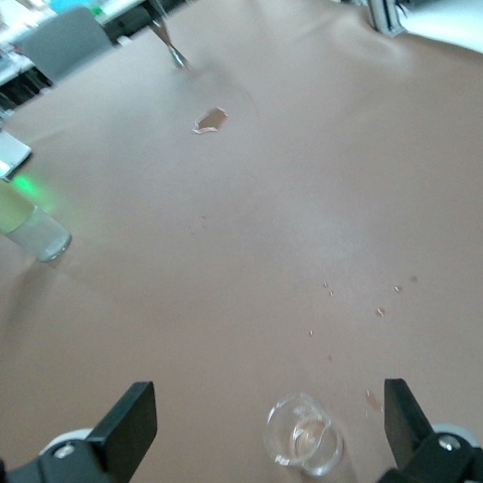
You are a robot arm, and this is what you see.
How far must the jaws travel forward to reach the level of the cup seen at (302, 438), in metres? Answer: ~0.167m.
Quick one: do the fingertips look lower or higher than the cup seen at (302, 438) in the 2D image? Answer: Higher.
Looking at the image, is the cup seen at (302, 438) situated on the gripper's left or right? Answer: Right.
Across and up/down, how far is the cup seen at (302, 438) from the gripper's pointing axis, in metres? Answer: Right 0.017m, then down 0.135m.
